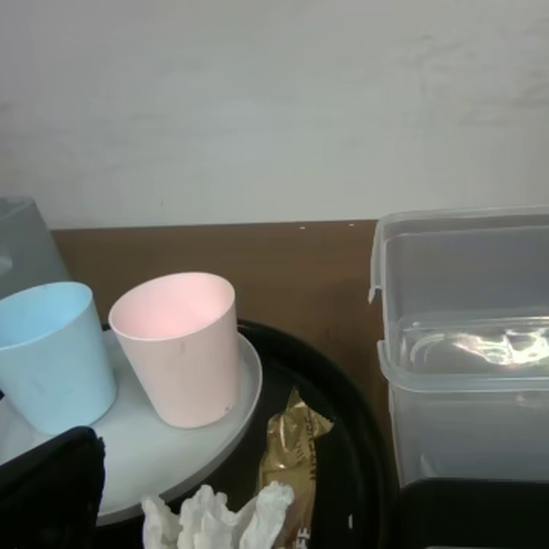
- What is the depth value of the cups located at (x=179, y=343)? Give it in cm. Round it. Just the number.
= 28
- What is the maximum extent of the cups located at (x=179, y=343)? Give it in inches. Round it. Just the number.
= 4
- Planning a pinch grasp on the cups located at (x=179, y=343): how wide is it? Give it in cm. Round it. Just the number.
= 7
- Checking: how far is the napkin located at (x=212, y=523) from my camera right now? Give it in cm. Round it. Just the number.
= 22
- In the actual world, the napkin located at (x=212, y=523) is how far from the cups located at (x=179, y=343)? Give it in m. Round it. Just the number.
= 0.10
